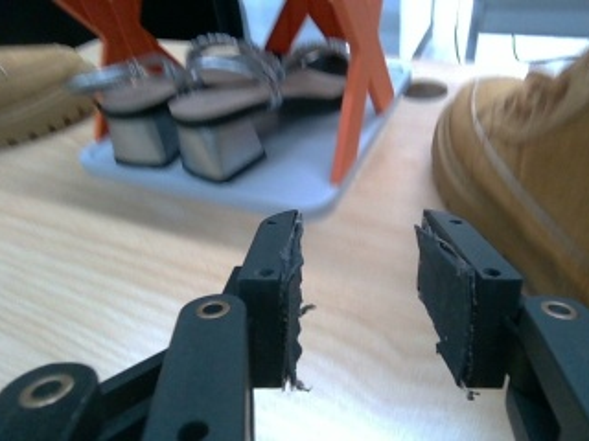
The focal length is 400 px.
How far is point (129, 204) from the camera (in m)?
0.305
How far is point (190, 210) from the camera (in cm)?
29.4
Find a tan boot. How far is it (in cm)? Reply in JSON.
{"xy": [6, 103], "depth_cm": 37.3}
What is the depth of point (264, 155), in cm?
31.5
